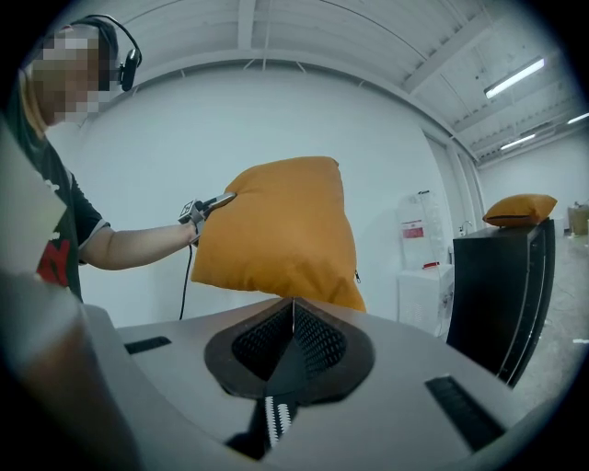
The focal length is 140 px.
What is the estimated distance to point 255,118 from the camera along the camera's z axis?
2.343 ft

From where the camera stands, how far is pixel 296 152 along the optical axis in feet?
2.45

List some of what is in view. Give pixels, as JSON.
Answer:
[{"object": "cushion", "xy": [275, 230]}]

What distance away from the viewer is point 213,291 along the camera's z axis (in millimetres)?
570

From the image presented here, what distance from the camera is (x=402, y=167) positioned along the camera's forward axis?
948 millimetres

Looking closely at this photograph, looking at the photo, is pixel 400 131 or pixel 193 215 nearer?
pixel 193 215

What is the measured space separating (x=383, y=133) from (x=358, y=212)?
0.90 meters

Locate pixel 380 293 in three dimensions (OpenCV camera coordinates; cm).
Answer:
(52.6, 37.0, 74.3)

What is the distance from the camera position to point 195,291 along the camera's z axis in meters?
0.55

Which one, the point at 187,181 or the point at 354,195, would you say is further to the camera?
the point at 354,195

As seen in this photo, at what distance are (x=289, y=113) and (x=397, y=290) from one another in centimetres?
137.6

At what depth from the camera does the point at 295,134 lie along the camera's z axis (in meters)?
0.76

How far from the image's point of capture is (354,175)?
32.29 inches

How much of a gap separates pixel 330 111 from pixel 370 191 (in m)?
0.71

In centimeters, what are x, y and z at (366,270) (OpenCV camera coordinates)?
(41.8, 21.6, 74.8)

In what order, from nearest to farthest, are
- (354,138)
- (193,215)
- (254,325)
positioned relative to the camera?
(254,325), (193,215), (354,138)

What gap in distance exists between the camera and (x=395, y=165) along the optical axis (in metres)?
0.93

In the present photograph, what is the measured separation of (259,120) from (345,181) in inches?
26.42
